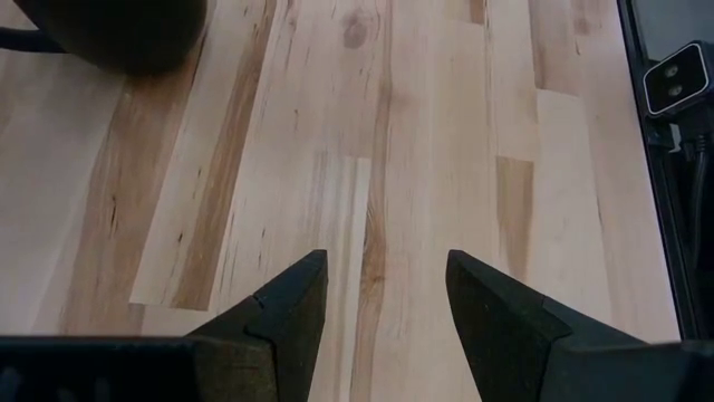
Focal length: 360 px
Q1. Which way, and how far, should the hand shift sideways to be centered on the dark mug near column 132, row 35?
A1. left 143 millimetres

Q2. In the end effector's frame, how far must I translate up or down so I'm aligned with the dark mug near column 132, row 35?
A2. up 77 millimetres

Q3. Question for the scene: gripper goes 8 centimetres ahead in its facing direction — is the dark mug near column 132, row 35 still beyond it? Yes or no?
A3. yes

